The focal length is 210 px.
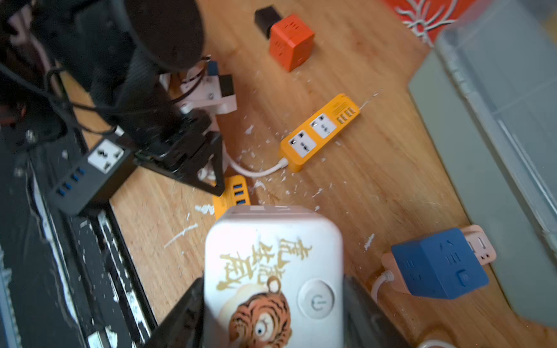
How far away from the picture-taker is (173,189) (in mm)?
318

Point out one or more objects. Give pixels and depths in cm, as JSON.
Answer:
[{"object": "white cube socket", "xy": [273, 244], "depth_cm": 8.3}]

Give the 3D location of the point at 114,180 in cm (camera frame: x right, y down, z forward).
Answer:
(-22.6, 0.8, 29.3)

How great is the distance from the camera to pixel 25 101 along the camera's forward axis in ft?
1.060

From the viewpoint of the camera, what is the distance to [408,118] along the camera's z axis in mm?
423

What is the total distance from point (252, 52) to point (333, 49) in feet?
0.578

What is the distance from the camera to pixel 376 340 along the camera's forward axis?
6.6cm

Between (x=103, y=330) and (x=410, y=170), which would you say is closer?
(x=103, y=330)

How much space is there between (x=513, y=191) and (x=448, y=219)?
93mm

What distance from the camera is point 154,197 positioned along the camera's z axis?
0.311 m

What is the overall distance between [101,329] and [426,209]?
48.4 centimetres

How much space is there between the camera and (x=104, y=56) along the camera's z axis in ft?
0.503

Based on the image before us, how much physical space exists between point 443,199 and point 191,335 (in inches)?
17.12

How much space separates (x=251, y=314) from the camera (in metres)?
0.080

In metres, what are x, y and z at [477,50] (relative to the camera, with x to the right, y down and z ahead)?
(0.291, -0.168, 0.311)

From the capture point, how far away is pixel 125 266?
0.281 meters

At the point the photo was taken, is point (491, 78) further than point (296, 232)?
Yes

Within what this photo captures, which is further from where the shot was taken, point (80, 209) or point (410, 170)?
point (410, 170)
